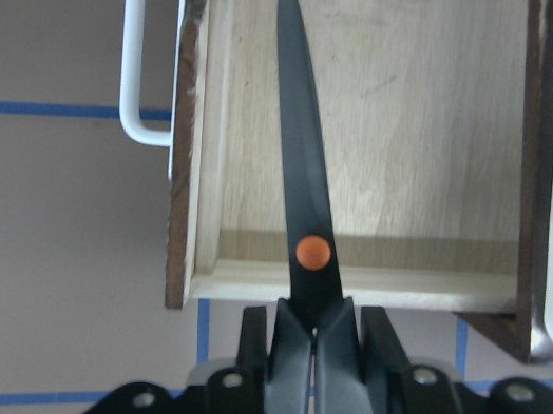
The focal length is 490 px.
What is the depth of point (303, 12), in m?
0.30
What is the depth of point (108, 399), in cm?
10.5
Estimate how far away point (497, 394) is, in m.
0.10
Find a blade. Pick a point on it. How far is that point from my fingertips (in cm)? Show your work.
Where the fingertips would meet: pixel (313, 337), depth ~ 16.0 cm
Blade: pixel (316, 290), depth ~ 14.7 cm
Ahead = object depth - fingertip depth = 14.7 - 16.0 = -1.3 cm
Right of the fingertips ~ 0.0 cm
Down from the fingertips ~ -1.9 cm
Straight-line distance = sqrt(ahead**2 + right**2 + down**2) = sqrt((-1.3)**2 + 0.0**2 + (-1.9)**2) = 2.3 cm
